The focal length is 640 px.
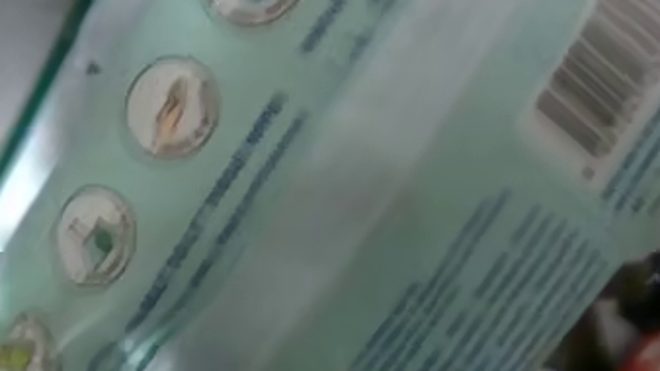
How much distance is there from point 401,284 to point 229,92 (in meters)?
0.039

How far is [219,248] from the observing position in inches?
3.84

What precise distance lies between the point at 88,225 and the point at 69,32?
0.030 metres

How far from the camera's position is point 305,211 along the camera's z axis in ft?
0.318

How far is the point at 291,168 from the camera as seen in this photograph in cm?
9.7

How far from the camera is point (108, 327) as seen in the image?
9.9 centimetres

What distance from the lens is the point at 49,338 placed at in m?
0.099

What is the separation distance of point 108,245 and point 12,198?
18mm

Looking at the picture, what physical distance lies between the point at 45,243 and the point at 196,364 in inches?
1.21

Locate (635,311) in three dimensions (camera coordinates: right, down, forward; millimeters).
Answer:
(52, 21, 107)

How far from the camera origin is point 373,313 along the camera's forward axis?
0.318ft

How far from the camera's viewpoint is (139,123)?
0.096 metres

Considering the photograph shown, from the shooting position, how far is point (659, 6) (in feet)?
0.324

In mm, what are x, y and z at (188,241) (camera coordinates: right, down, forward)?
(-22, 9, 97)

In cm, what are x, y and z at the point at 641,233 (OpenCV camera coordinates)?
(5.1, 0.8, 10.5)

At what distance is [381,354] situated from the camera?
0.098 metres
